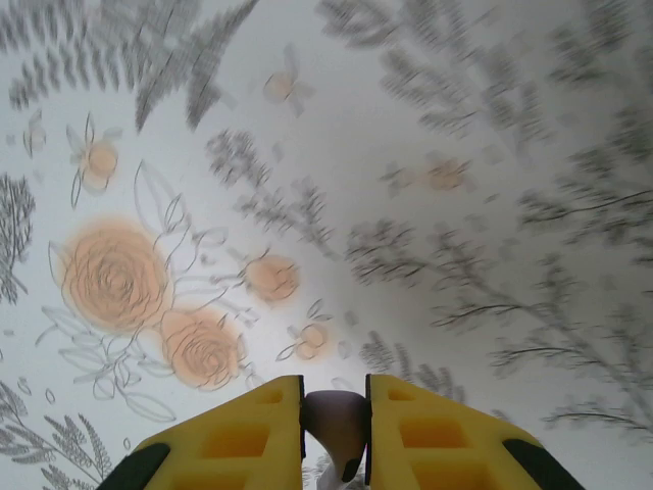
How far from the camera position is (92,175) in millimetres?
140

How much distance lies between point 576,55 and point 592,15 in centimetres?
1.3

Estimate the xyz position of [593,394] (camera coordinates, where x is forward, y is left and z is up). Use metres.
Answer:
(0.143, -0.096, -0.055)

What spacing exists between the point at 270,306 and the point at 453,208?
7.3cm

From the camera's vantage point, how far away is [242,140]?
0.14 metres

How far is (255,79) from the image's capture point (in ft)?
0.44

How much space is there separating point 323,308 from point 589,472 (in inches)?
4.60

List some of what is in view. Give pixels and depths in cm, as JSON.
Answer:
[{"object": "small dark lilac earbud", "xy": [337, 421], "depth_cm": 8.9}]

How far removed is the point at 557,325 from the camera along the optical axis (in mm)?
141

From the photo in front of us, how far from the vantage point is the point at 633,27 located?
128mm

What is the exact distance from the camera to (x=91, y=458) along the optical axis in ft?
0.51

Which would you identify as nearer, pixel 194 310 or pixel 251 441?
pixel 251 441

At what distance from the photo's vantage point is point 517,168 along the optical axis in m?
0.14

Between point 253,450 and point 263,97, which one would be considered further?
point 263,97

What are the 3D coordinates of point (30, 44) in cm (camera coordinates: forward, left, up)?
(13.5, 10.3, 6.9)

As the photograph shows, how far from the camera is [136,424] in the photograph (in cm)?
15.1

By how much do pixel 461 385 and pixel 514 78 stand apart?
10.8 centimetres
